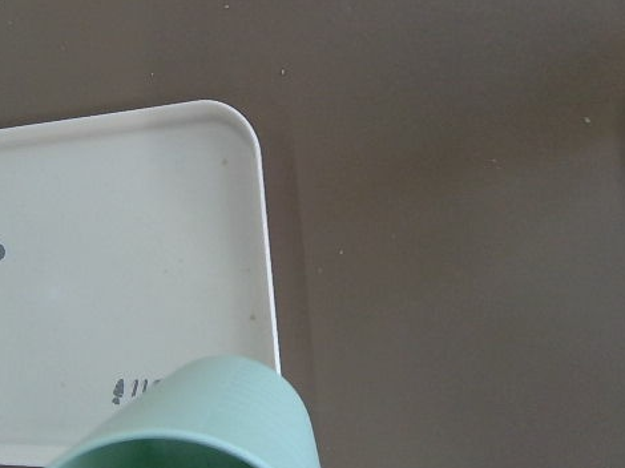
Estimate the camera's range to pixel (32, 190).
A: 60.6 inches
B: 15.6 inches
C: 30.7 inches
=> B
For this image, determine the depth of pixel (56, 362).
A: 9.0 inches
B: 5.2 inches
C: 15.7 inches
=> C
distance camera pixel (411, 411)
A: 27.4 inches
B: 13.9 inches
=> B
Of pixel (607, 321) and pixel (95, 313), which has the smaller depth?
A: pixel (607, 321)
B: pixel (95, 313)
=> A
